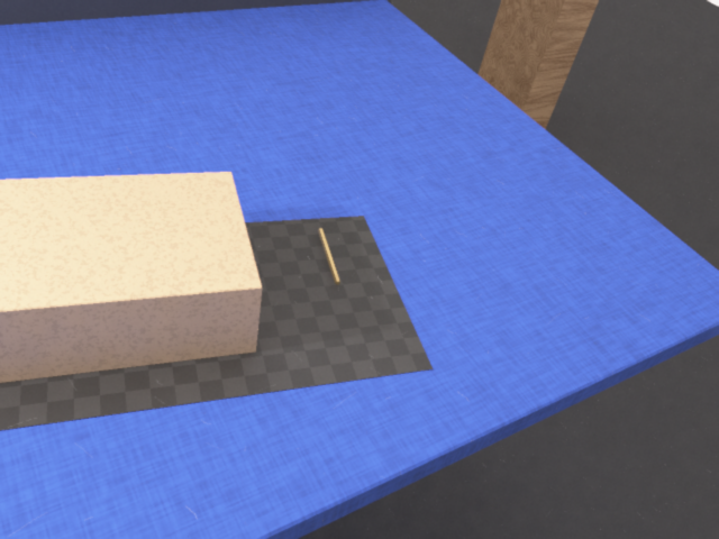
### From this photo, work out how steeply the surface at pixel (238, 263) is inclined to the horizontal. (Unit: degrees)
0

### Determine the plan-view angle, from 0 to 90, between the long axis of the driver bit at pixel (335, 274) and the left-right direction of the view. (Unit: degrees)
75

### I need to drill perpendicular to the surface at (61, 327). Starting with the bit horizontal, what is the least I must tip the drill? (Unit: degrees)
0

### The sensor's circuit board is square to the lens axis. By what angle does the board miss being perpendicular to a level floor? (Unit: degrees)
43

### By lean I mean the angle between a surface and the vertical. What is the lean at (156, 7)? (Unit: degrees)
0

